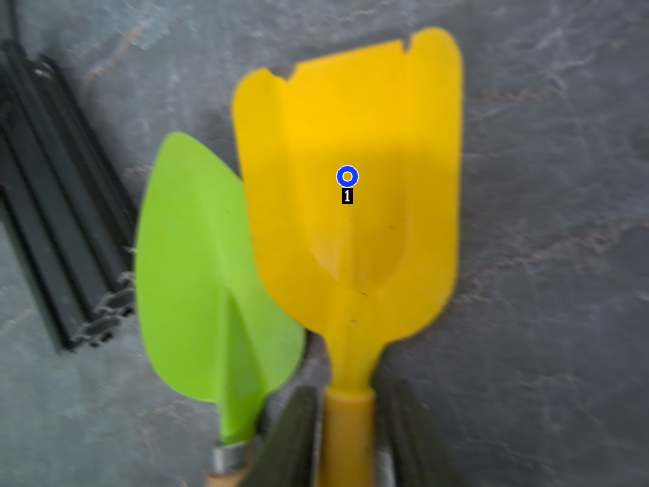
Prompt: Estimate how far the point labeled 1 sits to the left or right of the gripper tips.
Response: 0.2 centimetres left

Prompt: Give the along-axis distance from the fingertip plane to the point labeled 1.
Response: Around 3.1 centimetres

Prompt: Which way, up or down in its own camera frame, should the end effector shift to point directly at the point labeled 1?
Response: Up

